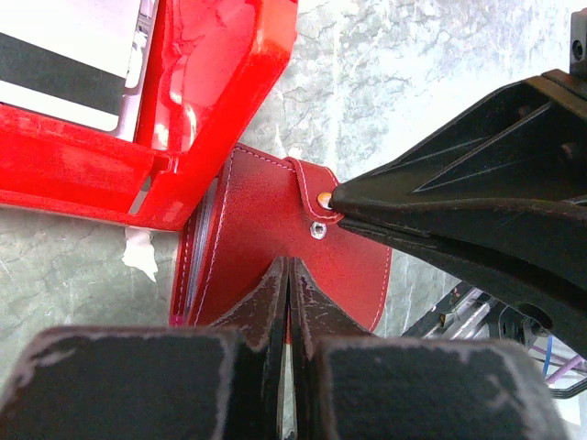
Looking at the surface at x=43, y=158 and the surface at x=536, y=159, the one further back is the surface at x=536, y=159.
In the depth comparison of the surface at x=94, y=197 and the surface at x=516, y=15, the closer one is the surface at x=94, y=197.
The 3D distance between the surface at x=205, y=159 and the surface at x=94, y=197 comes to 3.1 cm.
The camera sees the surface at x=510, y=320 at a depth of 33.2 cm.
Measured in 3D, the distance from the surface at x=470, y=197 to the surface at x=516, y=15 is 36.2 cm.
